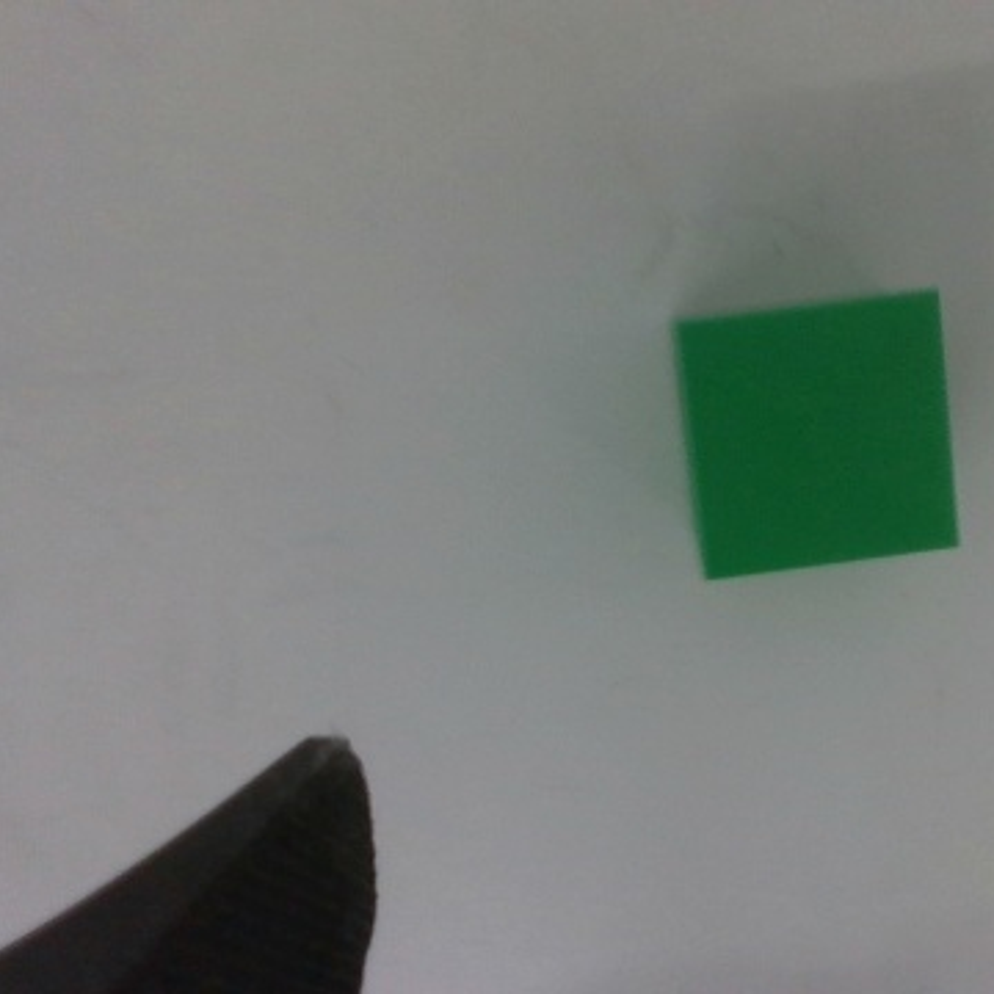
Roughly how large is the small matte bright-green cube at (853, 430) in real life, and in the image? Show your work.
Physical size: about 4.8 cm
Endpoints: (687, 450), (948, 419)
Size in pixels = sqrt((948 - 687)^2 + (450 - 419)^2) = 263 px
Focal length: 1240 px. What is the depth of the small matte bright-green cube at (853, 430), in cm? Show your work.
Depth = focal length * physical size / size in pixels = 1240 * 4.8 / 263 = 22.6 cm
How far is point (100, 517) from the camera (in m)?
0.273
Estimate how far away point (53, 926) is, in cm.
8.3
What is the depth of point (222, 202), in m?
0.265
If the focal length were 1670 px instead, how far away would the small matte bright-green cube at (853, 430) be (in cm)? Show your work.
Depth = focal length * physical size / size in pixels = 1670 * 4.8 / 263 = 30.5 cm
